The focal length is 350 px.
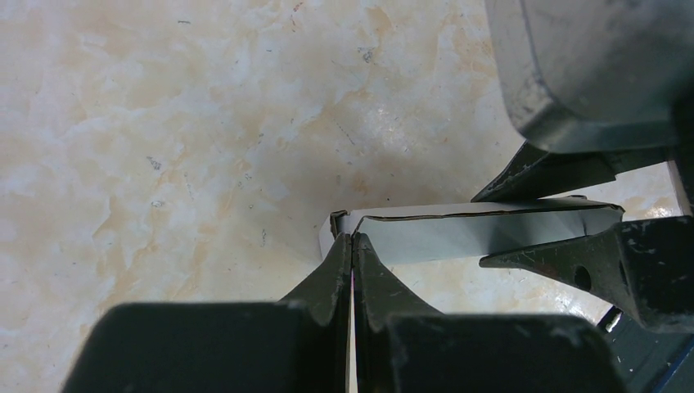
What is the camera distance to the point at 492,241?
161mm

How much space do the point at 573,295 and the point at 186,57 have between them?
32.0cm

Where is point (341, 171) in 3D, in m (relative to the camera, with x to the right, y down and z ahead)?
(-0.007, -0.017, 0.237)

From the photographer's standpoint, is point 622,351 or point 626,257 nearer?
point 626,257

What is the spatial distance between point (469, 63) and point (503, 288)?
0.164 metres

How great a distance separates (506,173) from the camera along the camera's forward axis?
5.92 inches

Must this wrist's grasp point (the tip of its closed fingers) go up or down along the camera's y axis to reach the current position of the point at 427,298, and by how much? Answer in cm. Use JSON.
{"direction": "down", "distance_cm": 5.2}

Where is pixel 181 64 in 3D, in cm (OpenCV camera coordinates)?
(-10.8, -8.3, 22.1)

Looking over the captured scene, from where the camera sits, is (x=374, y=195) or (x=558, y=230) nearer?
(x=558, y=230)

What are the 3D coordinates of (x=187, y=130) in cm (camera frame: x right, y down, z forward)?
(-10.4, -4.2, 22.2)

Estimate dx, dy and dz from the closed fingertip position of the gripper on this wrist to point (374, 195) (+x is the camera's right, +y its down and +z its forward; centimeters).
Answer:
(1.5, -2.0, 9.2)

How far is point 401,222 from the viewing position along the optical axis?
0.495ft

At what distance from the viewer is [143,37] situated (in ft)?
0.713

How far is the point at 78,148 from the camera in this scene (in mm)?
212

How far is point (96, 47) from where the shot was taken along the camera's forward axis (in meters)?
0.213

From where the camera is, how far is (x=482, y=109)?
9.94 inches

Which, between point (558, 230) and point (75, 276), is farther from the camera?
point (75, 276)

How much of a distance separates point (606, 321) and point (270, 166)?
278mm

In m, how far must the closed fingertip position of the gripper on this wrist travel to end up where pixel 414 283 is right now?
0.114

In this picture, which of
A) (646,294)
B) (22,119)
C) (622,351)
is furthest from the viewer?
(622,351)

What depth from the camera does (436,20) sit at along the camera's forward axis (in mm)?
247

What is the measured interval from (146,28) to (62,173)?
0.335 ft

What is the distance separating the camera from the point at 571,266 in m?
0.112

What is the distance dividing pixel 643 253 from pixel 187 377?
0.081 m

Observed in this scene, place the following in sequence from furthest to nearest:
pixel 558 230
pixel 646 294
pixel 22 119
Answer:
pixel 22 119 > pixel 558 230 > pixel 646 294

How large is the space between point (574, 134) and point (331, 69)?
0.698ft

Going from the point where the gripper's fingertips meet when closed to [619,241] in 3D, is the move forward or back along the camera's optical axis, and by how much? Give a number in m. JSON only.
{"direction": "back", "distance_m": 0.078}
